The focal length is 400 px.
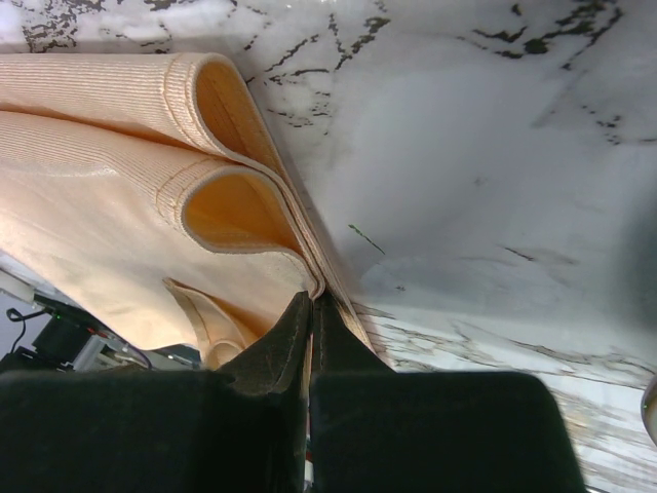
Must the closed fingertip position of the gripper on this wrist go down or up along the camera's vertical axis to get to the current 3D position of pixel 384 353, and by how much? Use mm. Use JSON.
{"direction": "down", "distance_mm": 28}

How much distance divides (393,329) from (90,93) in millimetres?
121

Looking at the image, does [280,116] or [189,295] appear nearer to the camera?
[280,116]

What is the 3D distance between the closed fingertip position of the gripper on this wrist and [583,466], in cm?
19.4

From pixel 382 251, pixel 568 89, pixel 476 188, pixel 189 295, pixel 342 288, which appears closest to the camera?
pixel 568 89

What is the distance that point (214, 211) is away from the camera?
4.15 inches

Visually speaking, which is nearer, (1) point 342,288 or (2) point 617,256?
(2) point 617,256

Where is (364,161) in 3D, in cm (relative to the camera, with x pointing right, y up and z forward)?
(0.7, 1.8, 8.1)

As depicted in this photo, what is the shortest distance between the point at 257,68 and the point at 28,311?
714 millimetres

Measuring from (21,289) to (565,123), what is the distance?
2.204 ft

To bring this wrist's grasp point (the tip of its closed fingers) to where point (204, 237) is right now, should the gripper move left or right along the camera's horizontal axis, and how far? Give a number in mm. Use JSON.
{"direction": "left", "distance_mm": 24}

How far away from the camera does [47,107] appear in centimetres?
9.1

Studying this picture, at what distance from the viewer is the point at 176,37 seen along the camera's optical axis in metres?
0.073

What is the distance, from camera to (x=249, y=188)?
9.7cm

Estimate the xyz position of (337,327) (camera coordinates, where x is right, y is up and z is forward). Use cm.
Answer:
(0.2, -2.1, 10.6)

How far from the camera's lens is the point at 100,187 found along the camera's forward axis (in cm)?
13.3

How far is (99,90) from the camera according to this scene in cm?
7.7

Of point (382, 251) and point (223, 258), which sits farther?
point (223, 258)

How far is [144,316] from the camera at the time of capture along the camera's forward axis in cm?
29.1

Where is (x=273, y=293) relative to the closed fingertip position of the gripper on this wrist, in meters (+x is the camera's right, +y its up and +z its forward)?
(-0.017, 0.002, 0.012)

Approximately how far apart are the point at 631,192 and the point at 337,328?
69mm

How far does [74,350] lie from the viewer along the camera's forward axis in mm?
600

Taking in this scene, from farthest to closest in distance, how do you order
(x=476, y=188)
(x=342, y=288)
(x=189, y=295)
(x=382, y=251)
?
1. (x=189, y=295)
2. (x=342, y=288)
3. (x=382, y=251)
4. (x=476, y=188)

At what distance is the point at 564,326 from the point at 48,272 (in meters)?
0.303

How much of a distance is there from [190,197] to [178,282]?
137mm

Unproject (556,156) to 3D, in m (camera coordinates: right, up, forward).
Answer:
(0.036, 0.015, 0.063)

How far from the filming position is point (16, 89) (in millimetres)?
92
